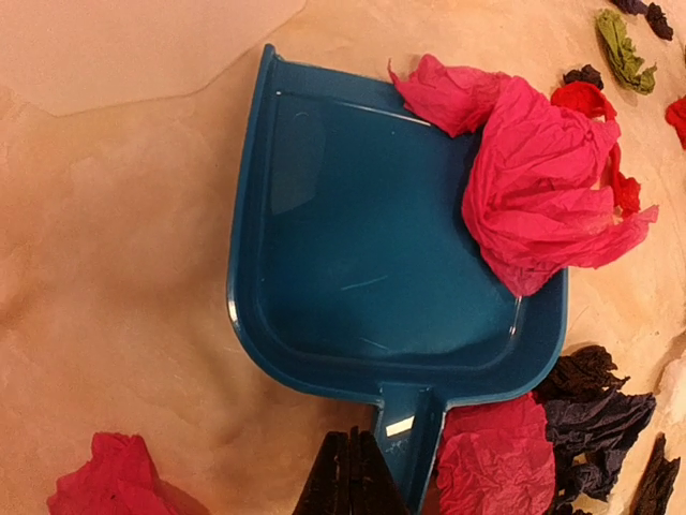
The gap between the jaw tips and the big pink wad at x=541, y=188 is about 10.6 cm.
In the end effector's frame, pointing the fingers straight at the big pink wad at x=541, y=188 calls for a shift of 6.9 cm right and 5.6 cm up.
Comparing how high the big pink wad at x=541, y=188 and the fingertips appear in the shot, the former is higher.
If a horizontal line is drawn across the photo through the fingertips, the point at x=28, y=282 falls above it.
